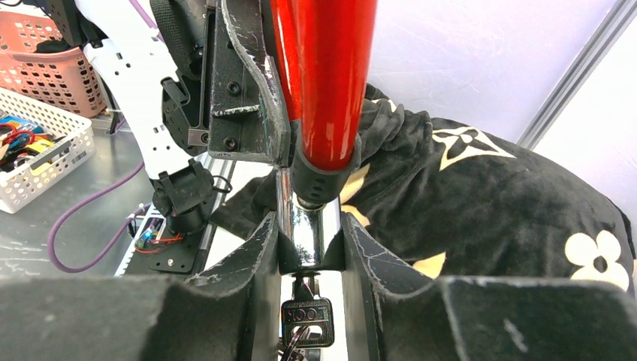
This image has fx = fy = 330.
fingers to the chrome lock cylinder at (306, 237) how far About 34 mm.
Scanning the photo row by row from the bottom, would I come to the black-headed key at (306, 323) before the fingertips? Yes.
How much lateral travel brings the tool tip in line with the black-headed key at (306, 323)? Around 2 mm left.
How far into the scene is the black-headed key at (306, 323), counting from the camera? Approximately 109 mm.
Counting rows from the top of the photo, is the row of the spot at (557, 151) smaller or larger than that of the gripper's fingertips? The row number is smaller for the spot at (557, 151).
